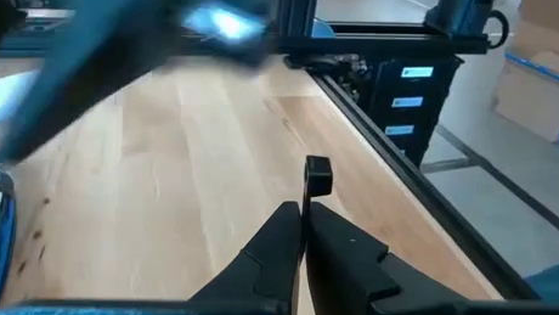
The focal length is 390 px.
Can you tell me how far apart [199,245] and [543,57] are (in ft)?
8.948

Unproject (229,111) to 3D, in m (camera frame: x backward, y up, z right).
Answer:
(-0.336, 0.040, -0.044)

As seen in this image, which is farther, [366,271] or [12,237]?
[12,237]

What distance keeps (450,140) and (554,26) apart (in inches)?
37.30

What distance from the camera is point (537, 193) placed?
5.949 ft

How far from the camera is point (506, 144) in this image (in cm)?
218.8

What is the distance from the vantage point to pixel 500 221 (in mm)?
1615

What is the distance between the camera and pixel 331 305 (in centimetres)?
7.8

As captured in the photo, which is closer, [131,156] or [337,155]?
[131,156]

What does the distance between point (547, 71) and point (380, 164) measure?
2435 mm

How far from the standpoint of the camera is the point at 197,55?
1.430 feet

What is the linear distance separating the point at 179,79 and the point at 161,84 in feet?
0.066

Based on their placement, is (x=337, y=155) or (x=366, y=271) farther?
(x=337, y=155)

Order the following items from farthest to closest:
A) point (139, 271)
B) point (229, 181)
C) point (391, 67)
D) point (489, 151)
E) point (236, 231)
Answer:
1. point (489, 151)
2. point (391, 67)
3. point (229, 181)
4. point (236, 231)
5. point (139, 271)

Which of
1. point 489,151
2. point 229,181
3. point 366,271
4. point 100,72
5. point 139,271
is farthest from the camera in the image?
point 489,151

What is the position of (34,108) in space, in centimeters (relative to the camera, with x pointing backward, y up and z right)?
(-13.3, 1.7, -8.6)

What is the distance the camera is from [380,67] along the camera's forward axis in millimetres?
502

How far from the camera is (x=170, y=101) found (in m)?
0.339

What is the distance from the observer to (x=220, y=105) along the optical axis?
0.343 metres

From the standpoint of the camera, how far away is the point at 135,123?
30.1 cm

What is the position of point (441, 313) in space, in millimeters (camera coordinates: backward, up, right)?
(-40, -15, 16)

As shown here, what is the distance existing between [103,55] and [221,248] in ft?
0.377

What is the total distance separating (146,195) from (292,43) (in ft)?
0.942
